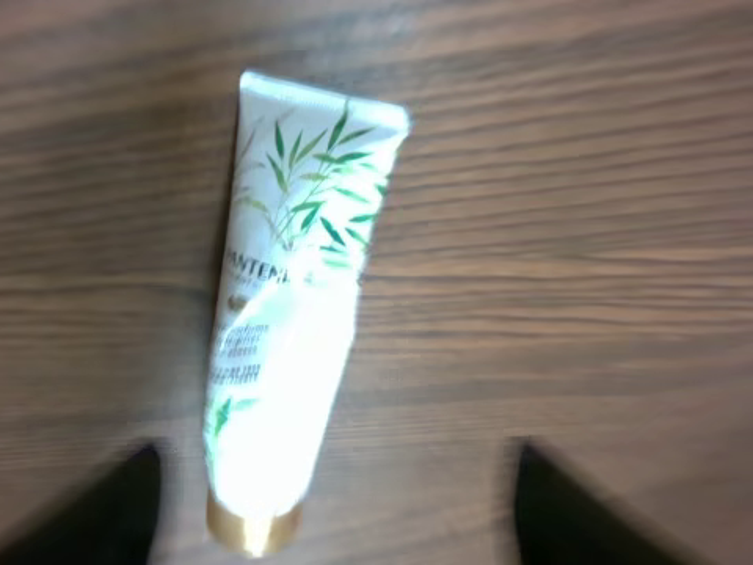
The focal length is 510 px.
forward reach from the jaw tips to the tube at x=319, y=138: 4.6 in
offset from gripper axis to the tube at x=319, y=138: 0.1 in left / 1.5 in up
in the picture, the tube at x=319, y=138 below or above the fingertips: above
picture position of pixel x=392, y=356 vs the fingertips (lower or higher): higher
